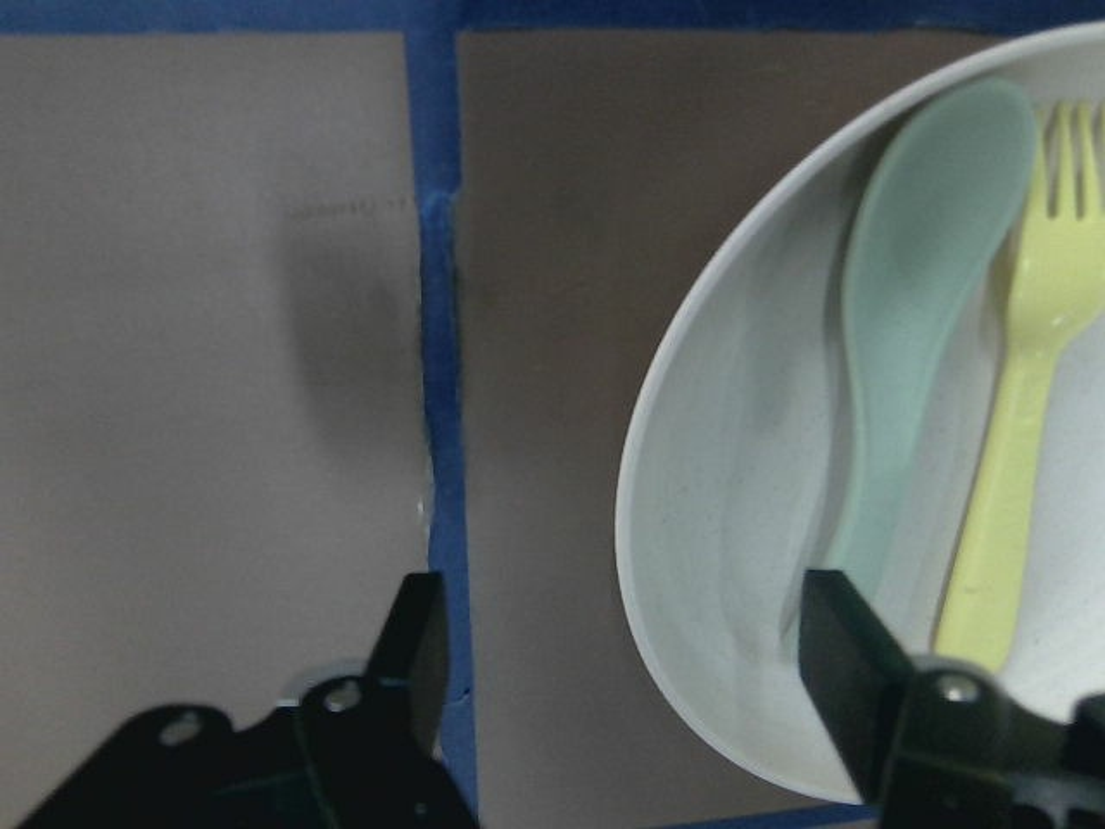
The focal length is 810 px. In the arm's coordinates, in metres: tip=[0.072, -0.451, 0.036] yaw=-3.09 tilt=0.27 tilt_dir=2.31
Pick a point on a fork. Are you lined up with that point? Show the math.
Fork: at (1057, 285)
Spot straight below the gripper: (583, 492)
Error right in the picture ≈ 0.104 m
Error up in the picture ≈ 0.051 m
Picture right, in the arm's axes = (cos(yaw), sin(yaw)) = (cos(-3.09), sin(-3.09)) = (-0.999, -0.052)
Picture up, in the arm's axes = (-sin(yaw), cos(yaw)) = (0.052, -0.999)
Move = error right · picture right + error up · picture up = 0.104 · (-0.999, -0.052) + 0.051 · (0.052, -0.999) = (-0.101, -0.056) m
Goal = tip + move = (0.072, -0.451) + (-0.101, -0.056) = (-0.029, -0.507) m
Distance to move = √((-0.101)² + (-0.056)²) = 0.115 m
Lined up (within 0.02 m)? 0.115 ≥ 0.02, so no
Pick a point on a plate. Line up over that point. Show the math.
Plate: at (734, 458)
Spot straight below the gripper: (583, 492)
Error right in the picture ≈ 0.038 m
Error up in the picture ≈ 0.006 m
Picture right, in the arm's axes = (cos(yaw), sin(yaw)) = (cos(-3.09), sin(-3.09)) = (-0.999, -0.052)
Picture up, in the arm's axes = (-sin(yaw), cos(yaw)) = (0.052, -0.999)
Move = error right · picture right + error up · picture up = 0.038 · (-0.999, -0.052) + 0.006 · (0.052, -0.999) = (-0.038, -0.008) m
Goal = tip + move = (0.072, -0.451) + (-0.038, -0.008) = (0.034, -0.459) m
Distance to move = √((-0.038)² + (-0.008)²) = 0.039 m
Lined up already (within 0.02 m)? 0.039 ≥ 0.02, so no
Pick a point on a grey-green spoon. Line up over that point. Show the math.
Grey-green spoon: at (950, 182)
Spot straight below the gripper: (583, 492)
Error right in the picture ≈ 0.077 m
Error up in the picture ≈ 0.074 m
Picture right, in the arm's axes = (cos(yaw), sin(yaw)) = (cos(-3.09), sin(-3.09)) = (-0.999, -0.052)
Picture up, in the arm's axes = (-sin(yaw), cos(yaw)) = (0.052, -0.999)
Move = error right · picture right + error up · picture up = 0.077 · (-0.999, -0.052) + 0.074 · (0.052, -0.999) = (-0.073, -0.078) m
Goal = tip + move = (0.072, -0.451) + (-0.073, -0.078) = (-0.001, -0.529) m
Distance to move = √((-0.073)² + (-0.078)²) = 0.107 m
Lined up already (within 0.02 m)? 0.107 ≥ 0.02, so no
